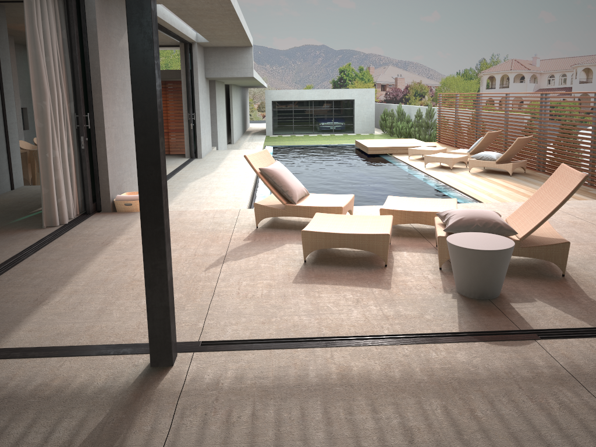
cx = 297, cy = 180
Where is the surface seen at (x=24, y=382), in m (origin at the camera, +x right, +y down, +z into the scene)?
(-1.42, 1.05, 2.68)

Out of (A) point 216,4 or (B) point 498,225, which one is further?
(A) point 216,4

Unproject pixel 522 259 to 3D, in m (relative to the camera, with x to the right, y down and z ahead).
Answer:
(1.98, 0.70, 4.55)

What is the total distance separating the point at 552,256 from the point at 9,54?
8.44m

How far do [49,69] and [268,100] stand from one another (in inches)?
1026

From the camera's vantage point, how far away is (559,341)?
301 centimetres

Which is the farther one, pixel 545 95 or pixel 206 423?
pixel 545 95

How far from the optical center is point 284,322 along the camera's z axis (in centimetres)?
338

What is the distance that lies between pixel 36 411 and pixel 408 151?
1246 cm

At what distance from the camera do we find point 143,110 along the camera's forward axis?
8.48 ft

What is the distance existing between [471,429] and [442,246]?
215cm

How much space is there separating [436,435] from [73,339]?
7.28 feet

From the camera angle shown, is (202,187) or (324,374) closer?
(324,374)

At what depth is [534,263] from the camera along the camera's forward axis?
14.6 ft

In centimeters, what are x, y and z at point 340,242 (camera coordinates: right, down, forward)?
(37, 54, 447)

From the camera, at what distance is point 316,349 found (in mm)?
2971

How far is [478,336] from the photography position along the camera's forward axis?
3093mm

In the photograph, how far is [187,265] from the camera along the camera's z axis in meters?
4.56

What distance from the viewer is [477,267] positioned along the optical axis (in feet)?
11.9

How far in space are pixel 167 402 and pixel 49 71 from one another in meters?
4.66

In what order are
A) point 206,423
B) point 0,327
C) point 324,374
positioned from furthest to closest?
point 0,327 > point 324,374 > point 206,423

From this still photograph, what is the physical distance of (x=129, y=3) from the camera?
2499 millimetres

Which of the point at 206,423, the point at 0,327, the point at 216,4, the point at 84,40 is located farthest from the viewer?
the point at 216,4
